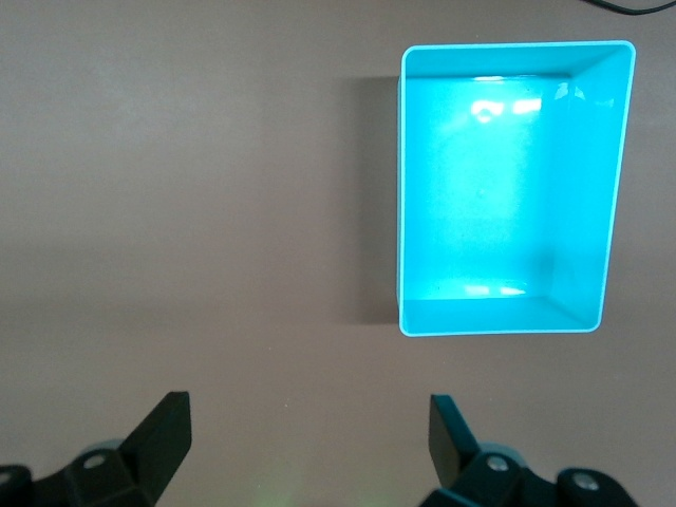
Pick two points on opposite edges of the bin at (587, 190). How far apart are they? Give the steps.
True size: about 32.1 cm
Edge pixels: (516, 44), (516, 333)
Size in pixels = 333 - 44 = 289 px
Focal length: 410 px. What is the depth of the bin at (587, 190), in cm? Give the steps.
Distance from the camera = focal length * true size / size in pixels = 410 * 32.1 / 289 = 45.5 cm
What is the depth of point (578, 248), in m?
0.516
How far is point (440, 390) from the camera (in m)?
0.617
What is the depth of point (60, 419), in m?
0.627
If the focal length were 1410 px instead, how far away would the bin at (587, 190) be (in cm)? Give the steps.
Distance from the camera = focal length * true size / size in pixels = 1410 * 32.1 / 289 = 156.6 cm
